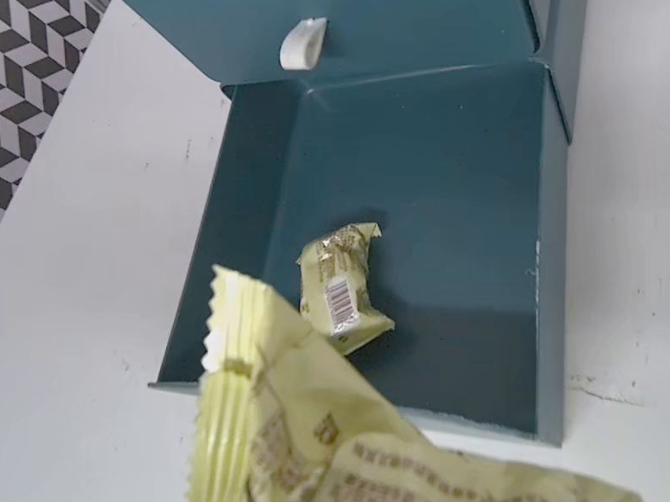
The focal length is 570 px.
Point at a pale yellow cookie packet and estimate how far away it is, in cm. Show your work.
Location: (333, 263)
Opposite edges: (334, 230), (352, 350)
Size in pixels = √((352 − 334)² + (350 − 230)²) = 121 px
Real size ≈ 6.1 cm
Distance = focal length × real size / size in pixels = 570 × 6.1 / 121 = 28.7 cm
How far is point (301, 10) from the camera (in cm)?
25.0
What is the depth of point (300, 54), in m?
0.241
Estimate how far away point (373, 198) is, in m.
0.337
